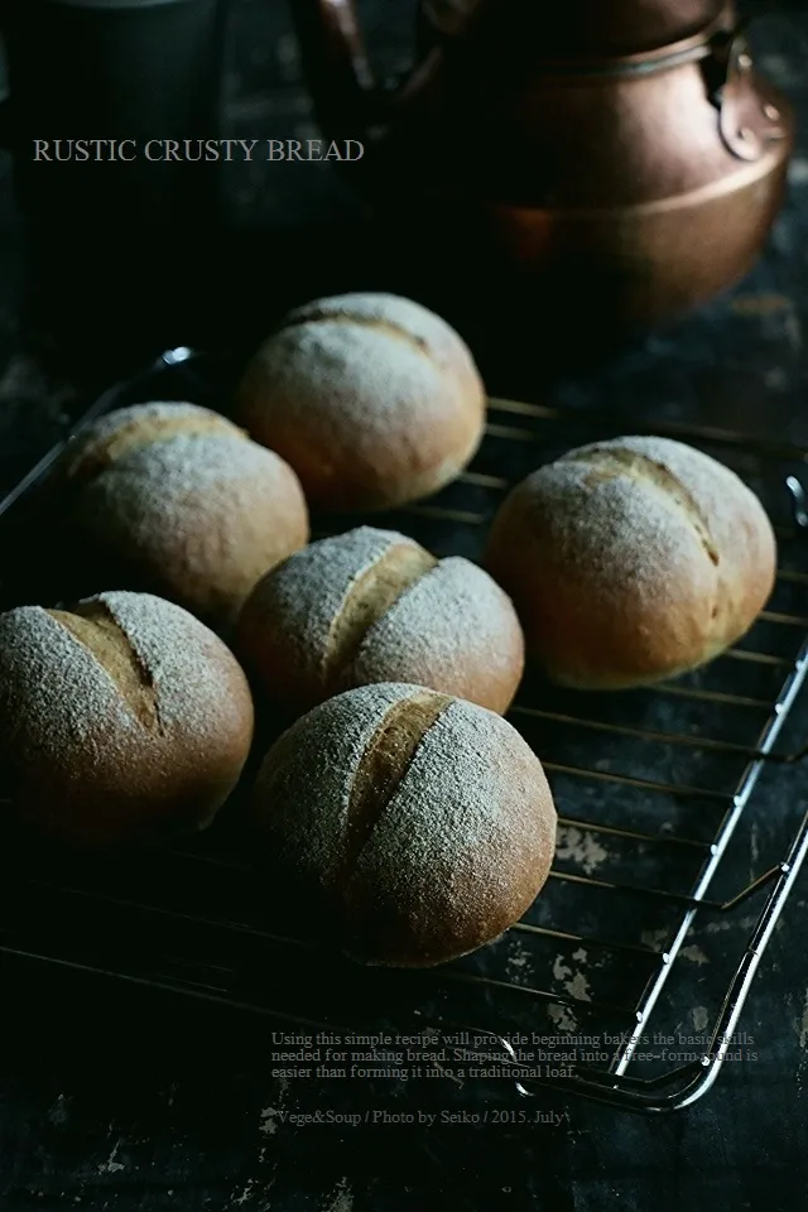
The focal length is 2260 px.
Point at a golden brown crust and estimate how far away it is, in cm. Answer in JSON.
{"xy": [408, 821], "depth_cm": 60.1}
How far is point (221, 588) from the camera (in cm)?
71.3
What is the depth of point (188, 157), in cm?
84.4
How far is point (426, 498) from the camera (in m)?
0.797
